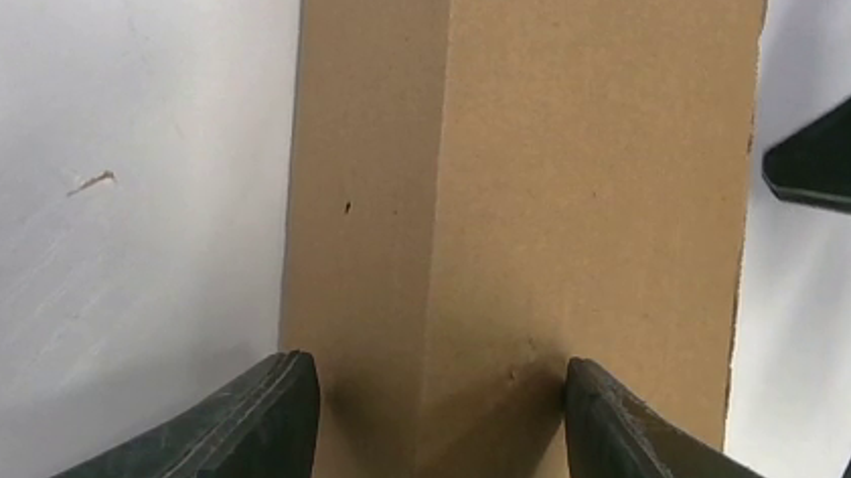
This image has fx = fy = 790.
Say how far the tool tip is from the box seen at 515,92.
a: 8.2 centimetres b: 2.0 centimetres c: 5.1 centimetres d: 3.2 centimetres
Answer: c: 5.1 centimetres
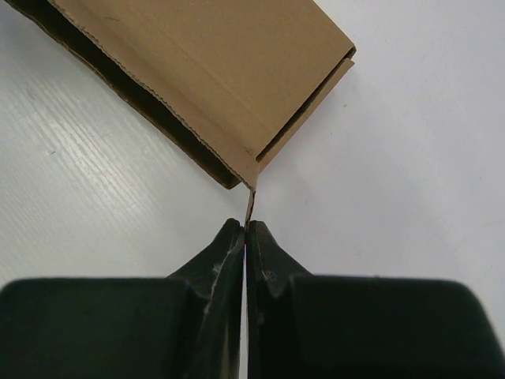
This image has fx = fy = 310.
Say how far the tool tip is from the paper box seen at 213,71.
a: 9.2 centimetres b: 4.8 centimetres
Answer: a: 9.2 centimetres
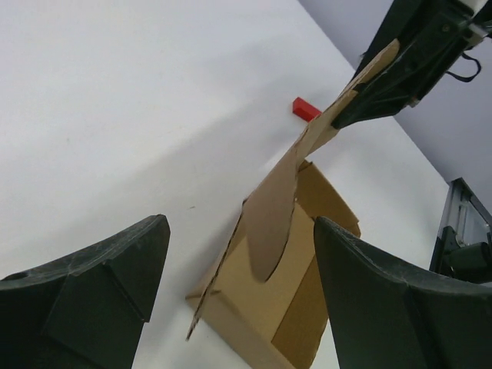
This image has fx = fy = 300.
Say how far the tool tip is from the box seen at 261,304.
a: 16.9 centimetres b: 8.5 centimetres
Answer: a: 16.9 centimetres
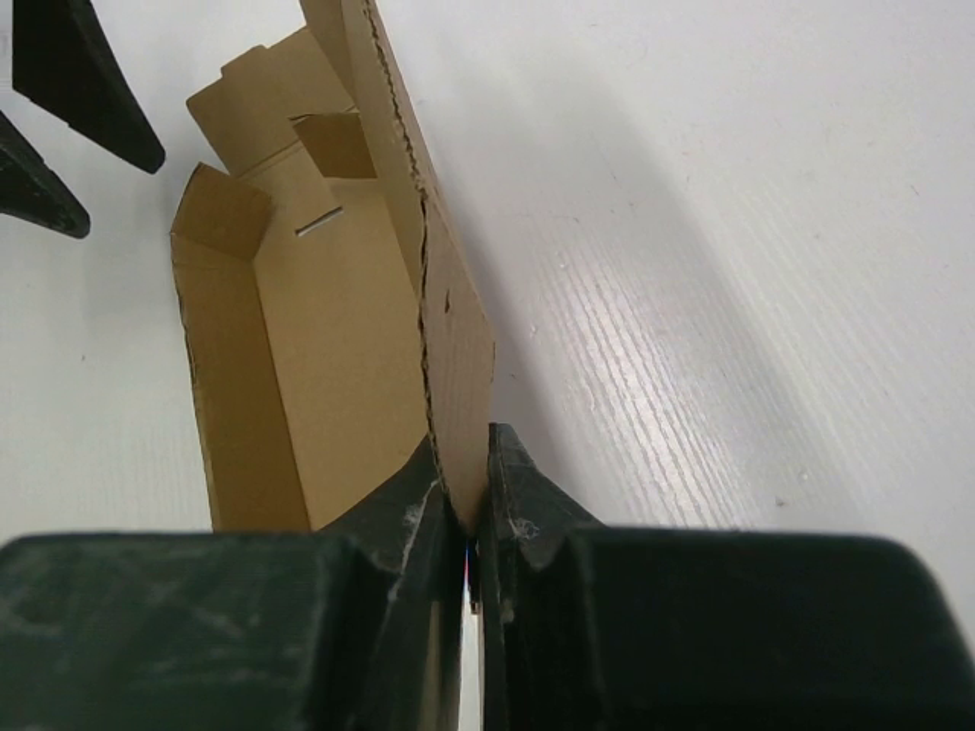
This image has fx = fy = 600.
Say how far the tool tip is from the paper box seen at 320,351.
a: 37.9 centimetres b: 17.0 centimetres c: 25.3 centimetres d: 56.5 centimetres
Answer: b: 17.0 centimetres
